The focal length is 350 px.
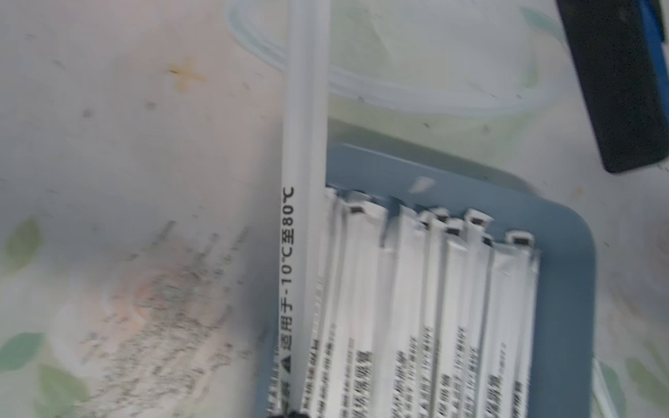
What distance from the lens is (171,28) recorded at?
216 millimetres

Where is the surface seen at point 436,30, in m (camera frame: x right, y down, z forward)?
(0.074, -0.125, 0.280)

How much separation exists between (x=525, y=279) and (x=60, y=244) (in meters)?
0.29

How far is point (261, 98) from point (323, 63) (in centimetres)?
14.5

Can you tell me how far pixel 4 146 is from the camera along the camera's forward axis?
174mm

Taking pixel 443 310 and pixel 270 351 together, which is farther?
pixel 443 310

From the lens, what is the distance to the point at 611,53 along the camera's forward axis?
11.47 inches

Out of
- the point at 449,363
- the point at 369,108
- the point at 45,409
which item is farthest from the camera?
the point at 369,108

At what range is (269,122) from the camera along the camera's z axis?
0.23 m

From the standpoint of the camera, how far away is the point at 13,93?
0.18 m

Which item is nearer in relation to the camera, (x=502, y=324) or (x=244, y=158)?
(x=244, y=158)

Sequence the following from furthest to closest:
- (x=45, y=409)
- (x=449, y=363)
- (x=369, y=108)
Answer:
(x=369, y=108) > (x=449, y=363) > (x=45, y=409)

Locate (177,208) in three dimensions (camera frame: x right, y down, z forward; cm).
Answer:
(-9.6, 0.0, 19.9)

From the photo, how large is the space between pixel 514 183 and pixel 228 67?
0.711 feet

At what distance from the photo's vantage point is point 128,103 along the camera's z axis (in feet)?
0.66

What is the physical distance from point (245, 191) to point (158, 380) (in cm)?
11.3

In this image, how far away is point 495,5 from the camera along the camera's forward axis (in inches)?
11.87

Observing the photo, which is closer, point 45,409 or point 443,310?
point 45,409

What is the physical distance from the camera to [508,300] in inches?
9.65

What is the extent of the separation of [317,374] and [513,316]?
0.449 feet

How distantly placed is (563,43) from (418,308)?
0.800 feet

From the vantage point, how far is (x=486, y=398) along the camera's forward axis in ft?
0.75

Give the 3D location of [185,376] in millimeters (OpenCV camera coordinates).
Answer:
(-85, 89, 184)
